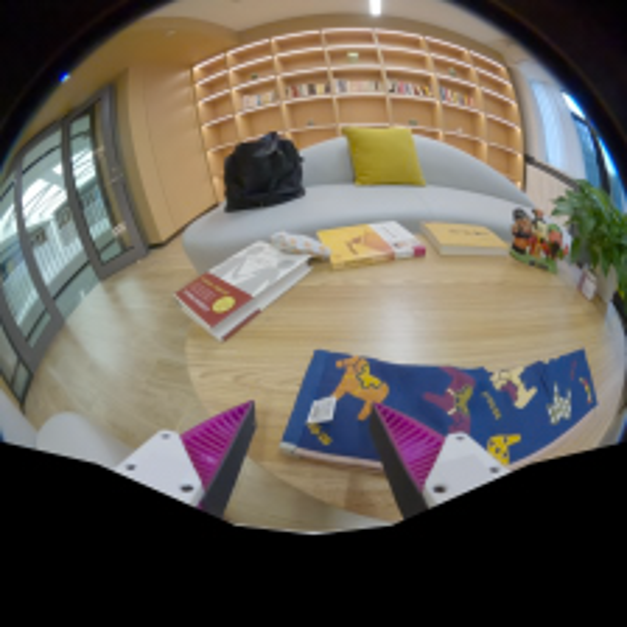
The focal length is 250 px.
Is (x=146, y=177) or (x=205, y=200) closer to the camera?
(x=146, y=177)

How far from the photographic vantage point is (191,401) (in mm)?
799

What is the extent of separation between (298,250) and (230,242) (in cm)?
50.6

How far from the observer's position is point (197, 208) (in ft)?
7.949

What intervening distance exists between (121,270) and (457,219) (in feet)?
9.217

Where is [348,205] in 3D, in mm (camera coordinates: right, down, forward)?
(135, -418, 891)

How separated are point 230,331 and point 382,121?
9.406ft

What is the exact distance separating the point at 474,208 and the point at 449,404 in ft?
3.359

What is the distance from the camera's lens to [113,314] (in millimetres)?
1333

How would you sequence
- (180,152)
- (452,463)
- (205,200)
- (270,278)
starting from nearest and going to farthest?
(452,463)
(270,278)
(180,152)
(205,200)

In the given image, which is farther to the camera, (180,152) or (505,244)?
(180,152)

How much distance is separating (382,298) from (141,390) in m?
1.055

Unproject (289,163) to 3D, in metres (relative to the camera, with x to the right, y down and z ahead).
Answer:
(-0.108, -0.663, 0.944)

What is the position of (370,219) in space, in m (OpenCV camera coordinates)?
(0.204, -0.333, 0.820)

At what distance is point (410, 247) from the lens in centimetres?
45.3

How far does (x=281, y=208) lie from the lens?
0.961 m

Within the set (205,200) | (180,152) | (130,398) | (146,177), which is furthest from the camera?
(205,200)

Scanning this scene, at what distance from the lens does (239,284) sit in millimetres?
393

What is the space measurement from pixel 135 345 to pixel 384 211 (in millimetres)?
1375

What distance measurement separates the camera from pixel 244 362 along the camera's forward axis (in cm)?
31.2

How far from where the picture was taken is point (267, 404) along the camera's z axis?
262 mm

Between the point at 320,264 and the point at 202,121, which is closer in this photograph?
the point at 320,264

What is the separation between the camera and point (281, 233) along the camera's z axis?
46.5 centimetres
